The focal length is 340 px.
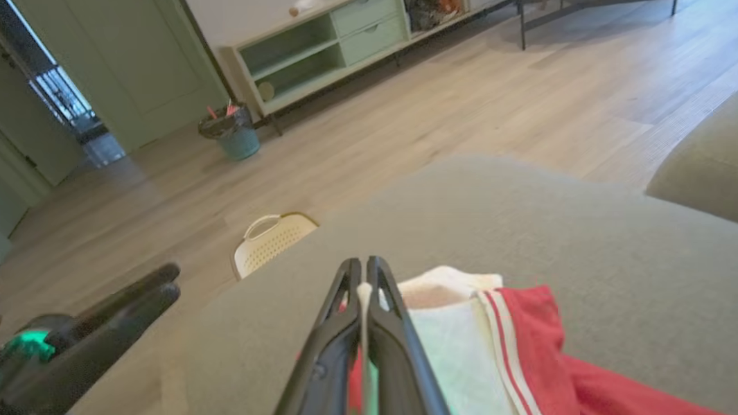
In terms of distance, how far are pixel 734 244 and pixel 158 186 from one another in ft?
7.424

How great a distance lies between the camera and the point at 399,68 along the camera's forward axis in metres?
2.110

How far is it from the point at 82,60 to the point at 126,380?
7.488ft

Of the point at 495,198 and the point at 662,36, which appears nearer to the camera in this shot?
the point at 495,198

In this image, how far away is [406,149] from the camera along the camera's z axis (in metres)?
1.316

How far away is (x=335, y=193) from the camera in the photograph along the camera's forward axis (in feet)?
4.069

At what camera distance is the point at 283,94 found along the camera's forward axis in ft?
5.880

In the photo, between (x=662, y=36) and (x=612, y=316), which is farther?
(x=662, y=36)

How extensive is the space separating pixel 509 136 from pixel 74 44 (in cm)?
267.5

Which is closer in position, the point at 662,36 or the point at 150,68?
the point at 662,36

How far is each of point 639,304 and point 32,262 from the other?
249.4 cm

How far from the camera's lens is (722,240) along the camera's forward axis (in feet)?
0.935

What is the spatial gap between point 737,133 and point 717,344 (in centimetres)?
33.9

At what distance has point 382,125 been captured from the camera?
1560 millimetres

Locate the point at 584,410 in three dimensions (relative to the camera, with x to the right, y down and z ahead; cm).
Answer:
(12.8, 12.1, 20.4)

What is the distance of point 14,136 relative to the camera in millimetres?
2227

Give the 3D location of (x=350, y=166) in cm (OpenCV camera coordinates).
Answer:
(-7.3, -16.3, 136.5)

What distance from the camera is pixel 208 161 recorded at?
78.60 inches

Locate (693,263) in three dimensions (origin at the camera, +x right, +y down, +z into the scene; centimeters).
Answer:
(25.8, 4.5, 27.1)

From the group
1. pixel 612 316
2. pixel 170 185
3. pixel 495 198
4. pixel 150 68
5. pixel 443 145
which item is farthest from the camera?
pixel 150 68

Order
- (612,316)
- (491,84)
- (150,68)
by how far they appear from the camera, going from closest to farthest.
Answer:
(612,316)
(491,84)
(150,68)

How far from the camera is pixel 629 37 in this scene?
142.7 centimetres

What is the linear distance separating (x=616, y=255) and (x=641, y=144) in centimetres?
83.2
